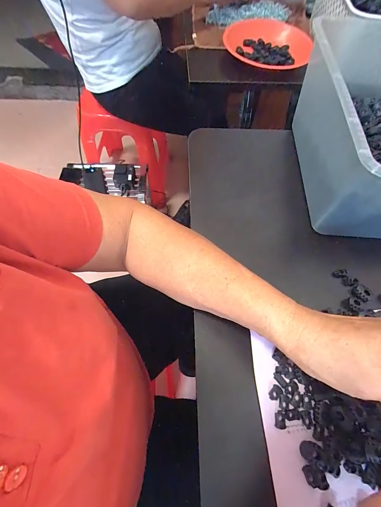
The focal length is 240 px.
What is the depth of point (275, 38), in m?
0.528
